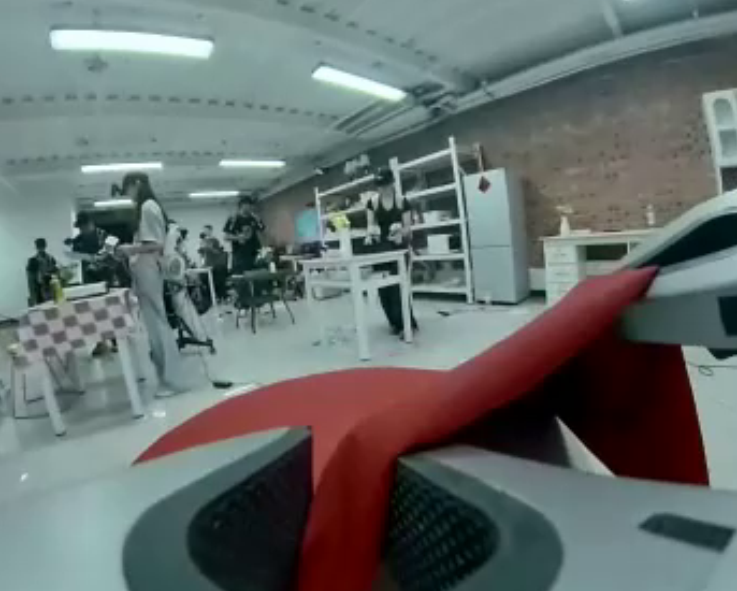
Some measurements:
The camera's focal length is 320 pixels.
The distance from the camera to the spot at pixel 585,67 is 2.87 meters.
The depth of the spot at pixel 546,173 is 3.65 meters.
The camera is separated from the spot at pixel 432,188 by 4.64 meters.
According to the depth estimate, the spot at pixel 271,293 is 4.28 meters from the camera.
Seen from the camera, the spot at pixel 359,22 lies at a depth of 2.50 meters.
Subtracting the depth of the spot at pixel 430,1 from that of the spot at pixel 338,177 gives 3.09 meters.
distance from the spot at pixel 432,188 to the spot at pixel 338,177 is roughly 1.70 meters
